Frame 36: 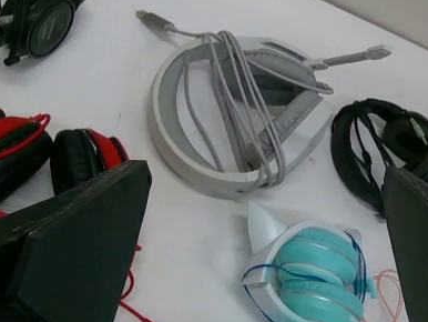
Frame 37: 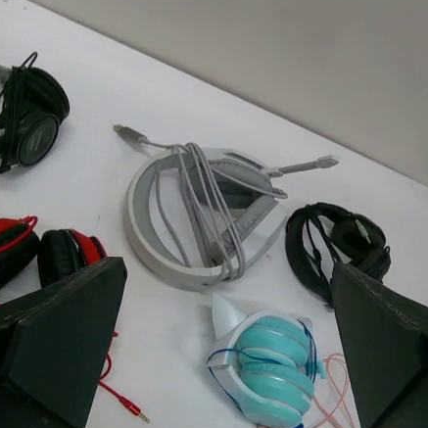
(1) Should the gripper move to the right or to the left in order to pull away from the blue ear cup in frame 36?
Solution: Left.
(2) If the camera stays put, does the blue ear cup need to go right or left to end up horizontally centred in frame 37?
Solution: Left.
